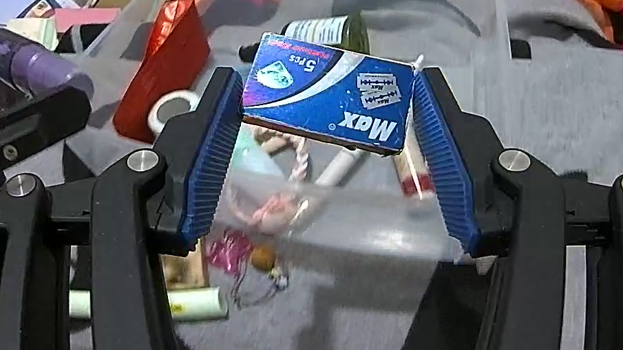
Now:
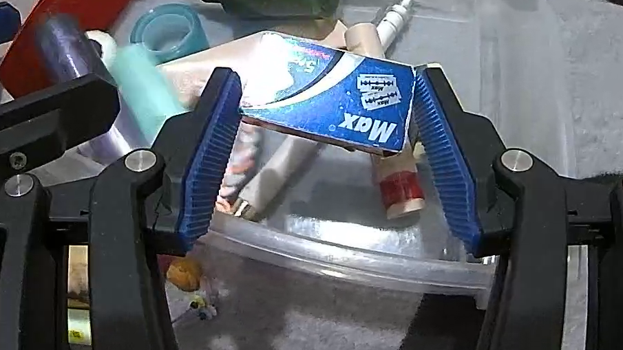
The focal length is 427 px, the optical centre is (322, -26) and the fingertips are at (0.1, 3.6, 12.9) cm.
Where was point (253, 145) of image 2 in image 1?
[310, 165]
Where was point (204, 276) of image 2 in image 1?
[277, 258]
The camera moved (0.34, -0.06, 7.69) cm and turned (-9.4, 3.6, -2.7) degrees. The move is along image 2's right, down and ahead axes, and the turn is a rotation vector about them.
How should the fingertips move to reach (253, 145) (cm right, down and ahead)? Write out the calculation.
In image 1: (310, 165)
Lens distortion: too large to triangulate
Depth by eye ≈ 17.0 cm
Right of the camera ≈ -2.9 cm
Down from the camera ≈ 7.3 cm
From the fingertips = (right, down, depth) - fingertips = (-2.9, 7.3, 17.0) - (0.1, 3.6, 12.9) = (-3.0, 3.7, 4.1) cm
If I closed now, would that point be between the fingertips? no
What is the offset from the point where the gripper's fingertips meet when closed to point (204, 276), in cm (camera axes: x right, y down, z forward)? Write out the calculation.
In image 1: (277, 258)
Lens distortion: significant, but it mostly cancels in the depth
Corrected for the turn = (277, 258) rotated by (9.4, -3.6, 2.7) degrees = (244, 165)
Disparity in y = 165 - 276 = -111 px
Pixels from centre = 165 - (-26) = 191 px
Depth = (focal length * move down - pixels from centre * move ahead) / disparity = (427 * (-0.06) - 191 * 7.69) / (-111) = (-25.62 - 1468.79) / (-111) = -1494.41 / (-111) = 13.5 cm
Right of the camera ≈ -4.8 cm
Down from the camera ≈ 12.1 cm
From the fingertips = (right, down, depth) - fingertips = (-4.8, 12.1, 13.5) - (0.1, 3.6, 12.9) = (-4.9, 8.5, 0.6) cm
If I closed now, would that point be between the fingertips? no
